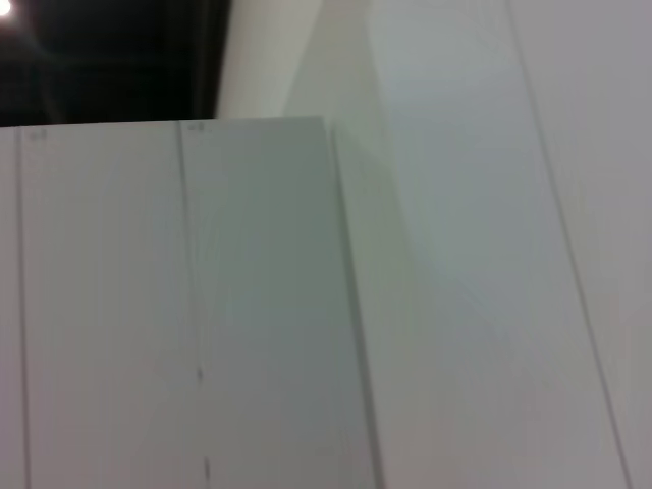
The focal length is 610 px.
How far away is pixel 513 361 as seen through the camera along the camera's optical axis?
0.80 m

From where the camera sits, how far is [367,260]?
4.421 feet

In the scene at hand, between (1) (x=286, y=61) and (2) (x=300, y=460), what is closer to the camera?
(2) (x=300, y=460)

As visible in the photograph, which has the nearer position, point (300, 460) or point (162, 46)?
point (300, 460)

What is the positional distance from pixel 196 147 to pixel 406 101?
67.5cm

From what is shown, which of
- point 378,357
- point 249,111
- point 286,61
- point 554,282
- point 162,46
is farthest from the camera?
point 162,46

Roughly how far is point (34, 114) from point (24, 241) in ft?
12.40

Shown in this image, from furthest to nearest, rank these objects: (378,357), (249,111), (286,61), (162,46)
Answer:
1. (162,46)
2. (249,111)
3. (286,61)
4. (378,357)

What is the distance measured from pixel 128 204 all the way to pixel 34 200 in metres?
0.21

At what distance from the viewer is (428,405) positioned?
108.2cm

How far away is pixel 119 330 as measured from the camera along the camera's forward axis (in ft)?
4.78

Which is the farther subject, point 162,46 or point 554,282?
point 162,46

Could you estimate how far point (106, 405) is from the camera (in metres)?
1.42

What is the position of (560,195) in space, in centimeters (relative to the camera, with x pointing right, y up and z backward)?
(25.1, 5.7, -68.4)

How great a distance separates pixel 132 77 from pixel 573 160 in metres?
4.54

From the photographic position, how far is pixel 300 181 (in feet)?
5.14

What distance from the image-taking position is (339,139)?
1.47 meters

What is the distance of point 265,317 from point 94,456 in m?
0.49

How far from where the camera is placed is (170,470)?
1413 mm

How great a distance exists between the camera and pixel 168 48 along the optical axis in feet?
14.74

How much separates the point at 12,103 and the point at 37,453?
157.31 inches

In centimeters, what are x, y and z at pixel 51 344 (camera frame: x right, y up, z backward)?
(-64.6, -22.6, -142.9)

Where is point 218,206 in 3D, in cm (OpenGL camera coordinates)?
(-28.5, 10.0, -153.3)
